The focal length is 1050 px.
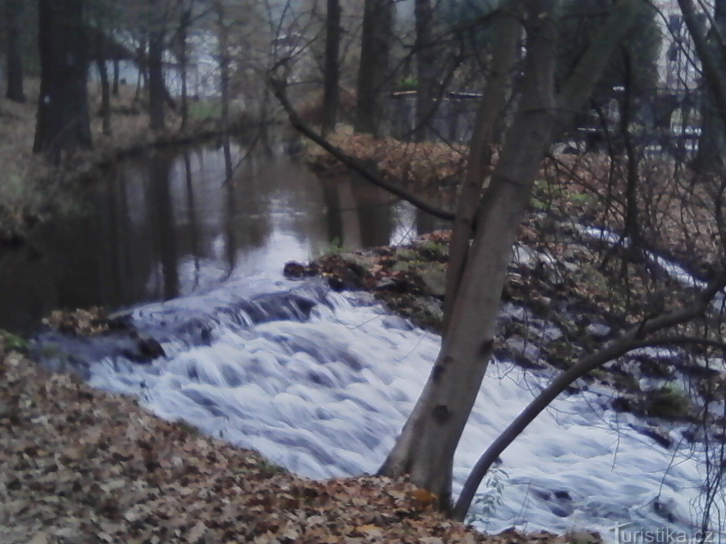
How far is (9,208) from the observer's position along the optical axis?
17936 mm

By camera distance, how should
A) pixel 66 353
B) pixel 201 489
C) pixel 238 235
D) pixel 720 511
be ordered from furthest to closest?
1. pixel 238 235
2. pixel 66 353
3. pixel 720 511
4. pixel 201 489

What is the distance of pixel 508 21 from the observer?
8.06 m

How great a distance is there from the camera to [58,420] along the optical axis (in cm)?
858

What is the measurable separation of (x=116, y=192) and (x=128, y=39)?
9.72 metres

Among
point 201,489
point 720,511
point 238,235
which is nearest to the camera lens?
point 201,489

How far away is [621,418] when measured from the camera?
12.9m

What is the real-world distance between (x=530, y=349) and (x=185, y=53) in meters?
7.15

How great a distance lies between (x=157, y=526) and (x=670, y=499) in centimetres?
618

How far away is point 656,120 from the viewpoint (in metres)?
7.99

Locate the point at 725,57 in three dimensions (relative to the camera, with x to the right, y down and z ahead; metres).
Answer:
(2.35, -1.39, 6.83)

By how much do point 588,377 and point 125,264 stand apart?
7981mm

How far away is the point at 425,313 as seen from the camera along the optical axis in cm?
1593

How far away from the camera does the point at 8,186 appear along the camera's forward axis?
61.0 ft

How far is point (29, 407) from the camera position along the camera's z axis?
8.75m

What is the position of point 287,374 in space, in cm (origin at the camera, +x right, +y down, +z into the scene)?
(-94, 128, 1296)

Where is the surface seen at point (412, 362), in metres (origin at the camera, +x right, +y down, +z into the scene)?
(0.67, 1.23, 14.19)

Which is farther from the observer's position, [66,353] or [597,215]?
[66,353]

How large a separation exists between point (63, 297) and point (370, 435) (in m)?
5.44

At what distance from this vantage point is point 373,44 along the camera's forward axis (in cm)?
924

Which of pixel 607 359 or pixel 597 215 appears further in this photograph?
pixel 597 215

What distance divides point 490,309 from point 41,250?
11.2 meters

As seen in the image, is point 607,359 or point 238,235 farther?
point 238,235
